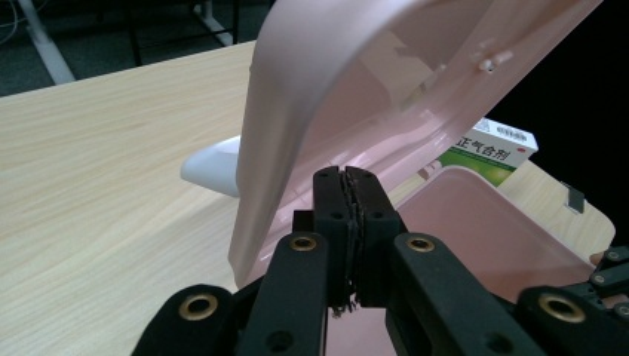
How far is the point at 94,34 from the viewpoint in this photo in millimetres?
1492

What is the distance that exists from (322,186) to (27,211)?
1.120ft

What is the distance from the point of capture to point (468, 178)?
0.270 metres

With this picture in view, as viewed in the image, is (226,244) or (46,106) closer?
(226,244)

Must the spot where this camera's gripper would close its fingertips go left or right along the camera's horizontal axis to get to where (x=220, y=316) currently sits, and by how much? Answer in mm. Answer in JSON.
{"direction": "left", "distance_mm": 27}

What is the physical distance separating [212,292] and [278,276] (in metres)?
0.012

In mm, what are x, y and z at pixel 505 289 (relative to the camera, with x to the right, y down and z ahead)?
(174, 102, 288)

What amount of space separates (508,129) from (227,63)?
0.411 metres

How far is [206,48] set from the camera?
160.8 centimetres

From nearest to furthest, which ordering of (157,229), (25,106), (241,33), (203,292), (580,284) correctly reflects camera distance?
1. (203,292)
2. (580,284)
3. (157,229)
4. (25,106)
5. (241,33)

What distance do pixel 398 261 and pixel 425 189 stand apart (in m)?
0.198

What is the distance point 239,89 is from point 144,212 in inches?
9.20

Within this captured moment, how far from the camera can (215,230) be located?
0.328 metres

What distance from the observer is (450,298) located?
0.056m

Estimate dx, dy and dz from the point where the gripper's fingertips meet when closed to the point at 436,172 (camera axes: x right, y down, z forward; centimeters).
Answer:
(9.0, -1.0, 14.8)

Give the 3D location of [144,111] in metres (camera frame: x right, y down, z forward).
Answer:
(-0.215, -0.083, 0.410)

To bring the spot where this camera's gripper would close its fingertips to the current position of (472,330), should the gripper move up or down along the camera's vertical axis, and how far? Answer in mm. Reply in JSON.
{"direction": "down", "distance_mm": 17}

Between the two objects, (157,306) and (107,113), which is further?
(107,113)

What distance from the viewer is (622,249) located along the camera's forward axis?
0.219 m

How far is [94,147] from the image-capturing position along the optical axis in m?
0.361

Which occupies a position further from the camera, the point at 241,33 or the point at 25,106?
the point at 241,33

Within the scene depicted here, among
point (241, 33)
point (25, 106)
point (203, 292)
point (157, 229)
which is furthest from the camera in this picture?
point (241, 33)

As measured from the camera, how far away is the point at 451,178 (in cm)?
27.4

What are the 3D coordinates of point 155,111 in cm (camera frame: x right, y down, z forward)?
(-20.4, -8.4, 41.4)

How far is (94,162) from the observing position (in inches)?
13.75

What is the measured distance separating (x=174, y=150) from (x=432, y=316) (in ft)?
1.244

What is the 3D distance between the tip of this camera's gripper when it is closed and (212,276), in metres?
0.229
